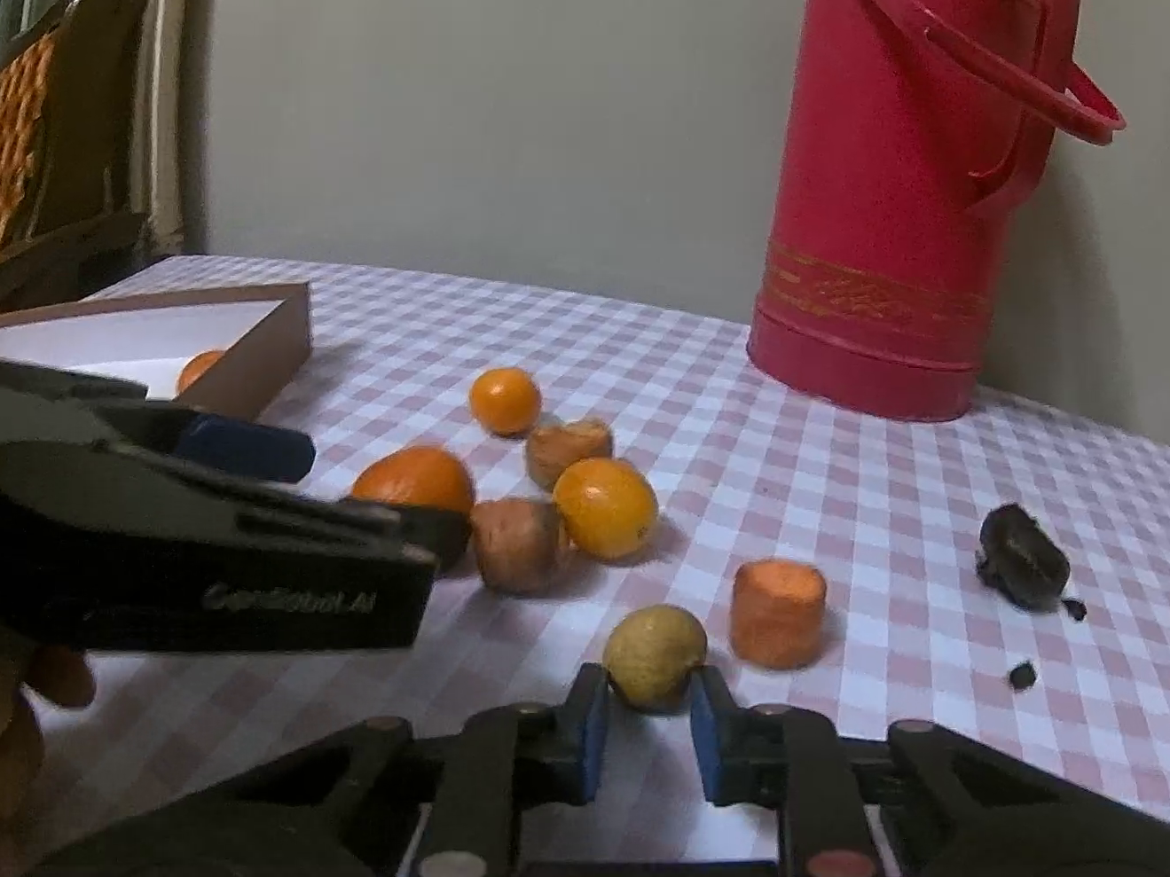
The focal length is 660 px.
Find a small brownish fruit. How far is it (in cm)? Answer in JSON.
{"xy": [657, 644], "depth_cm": 14.2}
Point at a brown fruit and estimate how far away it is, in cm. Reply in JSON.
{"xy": [554, 448], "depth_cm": 24.8}
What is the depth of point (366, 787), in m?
0.071
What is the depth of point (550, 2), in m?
0.414
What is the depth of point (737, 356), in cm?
41.4
